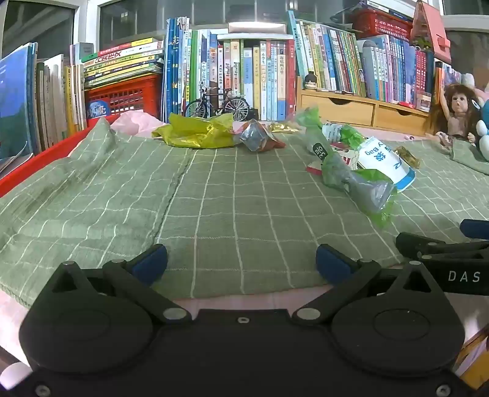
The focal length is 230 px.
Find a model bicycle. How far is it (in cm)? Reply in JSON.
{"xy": [199, 108], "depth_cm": 56.2}
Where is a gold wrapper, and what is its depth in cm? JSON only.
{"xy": [401, 151], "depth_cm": 28.6}
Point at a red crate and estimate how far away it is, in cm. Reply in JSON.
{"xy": [374, 22], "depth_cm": 48.2}
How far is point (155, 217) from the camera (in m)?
0.190
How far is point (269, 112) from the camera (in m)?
0.610
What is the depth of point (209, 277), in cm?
13.6
